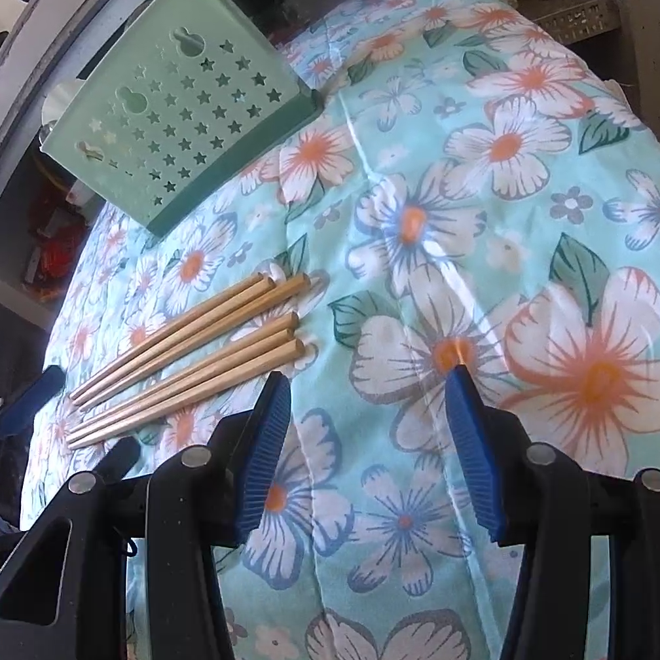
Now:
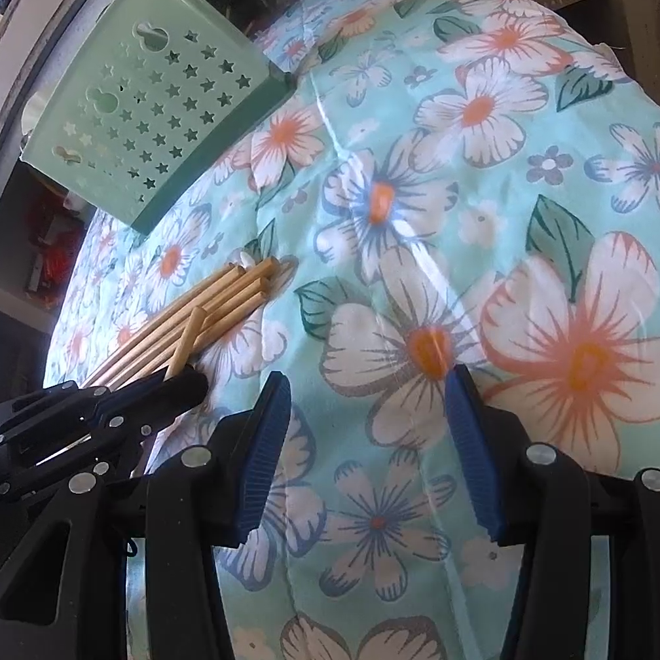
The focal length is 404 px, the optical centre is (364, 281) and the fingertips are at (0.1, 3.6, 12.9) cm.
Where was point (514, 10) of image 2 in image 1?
[540, 50]
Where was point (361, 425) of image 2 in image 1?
[387, 431]
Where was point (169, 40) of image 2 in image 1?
[205, 48]
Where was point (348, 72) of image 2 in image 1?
[377, 96]
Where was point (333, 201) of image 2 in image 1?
[366, 221]
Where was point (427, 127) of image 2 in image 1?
[457, 158]
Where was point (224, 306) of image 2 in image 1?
[252, 315]
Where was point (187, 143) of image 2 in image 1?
[212, 150]
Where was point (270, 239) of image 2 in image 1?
[301, 253]
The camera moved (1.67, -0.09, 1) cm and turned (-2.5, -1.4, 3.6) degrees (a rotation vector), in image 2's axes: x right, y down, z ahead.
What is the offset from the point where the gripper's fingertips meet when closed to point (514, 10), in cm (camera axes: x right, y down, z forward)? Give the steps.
Match in image 1: (540, 50)
Lens distortion: large, but it has little effect on this depth
With the camera's turn undone = (540, 50) rotated by (2.5, 1.4, -3.6) degrees = (541, 12)
Disparity in x = 541 - 514 = 27 px
Pixels from centre = 541 - 364 = 177 px
Depth = (focal length * move right - pixels from centre * move ahead) / disparity = (404 * 1.67 - 177 * 1) / 27 = (674.68 - 177) / 27 = 497.68 / 27 = 18.4 cm
Right of the camera ≈ 8.8 cm
Down from the camera ≈ -15.8 cm
Offset = (right, down, depth) - fingertips = (8.8, -15.8, 18.4) - (0.1, 3.6, 12.9) = (8.7, -19.4, 5.5) cm
Is that point where the fingertips would close? no
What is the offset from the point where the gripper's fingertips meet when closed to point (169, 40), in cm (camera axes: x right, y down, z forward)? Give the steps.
Match in image 1: (205, 48)
Lens distortion: too large to triangulate
Estimated depth ≈ 20.4 cm
Right of the camera ≈ -12.6 cm
Down from the camera ≈ -15.5 cm
Offset = (right, down, depth) - fingertips = (-12.6, -15.5, 20.4) - (0.1, 3.6, 12.9) = (-12.7, -19.1, 7.5) cm
Is that point where the fingertips would close? no
